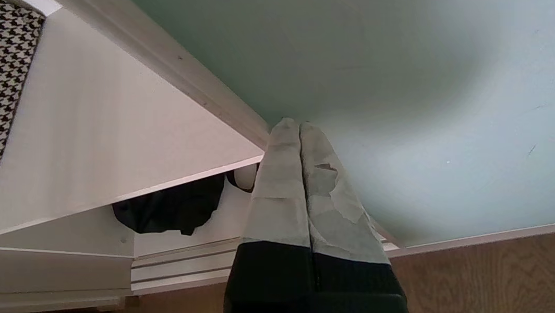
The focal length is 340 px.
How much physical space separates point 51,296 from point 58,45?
577 millimetres

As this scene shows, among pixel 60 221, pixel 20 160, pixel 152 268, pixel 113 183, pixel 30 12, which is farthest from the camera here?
pixel 152 268

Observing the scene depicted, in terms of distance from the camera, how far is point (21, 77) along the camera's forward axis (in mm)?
658

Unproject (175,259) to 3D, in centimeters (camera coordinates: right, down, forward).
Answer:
(-30.2, 30.1, 96.4)

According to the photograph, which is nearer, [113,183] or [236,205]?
[113,183]

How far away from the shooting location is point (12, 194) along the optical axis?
57.5 cm

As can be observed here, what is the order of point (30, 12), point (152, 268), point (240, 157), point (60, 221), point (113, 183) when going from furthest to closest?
point (152, 268), point (60, 221), point (30, 12), point (113, 183), point (240, 157)

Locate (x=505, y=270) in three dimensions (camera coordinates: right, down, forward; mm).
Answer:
(505, 252, 749)

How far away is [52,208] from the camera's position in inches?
20.79

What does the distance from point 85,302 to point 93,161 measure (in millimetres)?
552

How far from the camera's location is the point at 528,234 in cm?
74.6

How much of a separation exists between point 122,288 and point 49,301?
0.23 meters

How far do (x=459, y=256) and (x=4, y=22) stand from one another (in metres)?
1.11

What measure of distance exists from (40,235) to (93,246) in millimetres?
153

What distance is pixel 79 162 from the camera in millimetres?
534

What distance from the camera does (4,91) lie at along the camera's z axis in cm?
62.5

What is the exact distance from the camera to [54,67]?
0.65 meters

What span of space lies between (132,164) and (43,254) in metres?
0.50

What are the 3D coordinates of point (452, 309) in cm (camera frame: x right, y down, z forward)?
(39.3, 34.4, 76.0)

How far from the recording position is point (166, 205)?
35.99 inches

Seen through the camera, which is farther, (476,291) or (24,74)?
(476,291)

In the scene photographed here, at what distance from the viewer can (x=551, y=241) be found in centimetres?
73.8
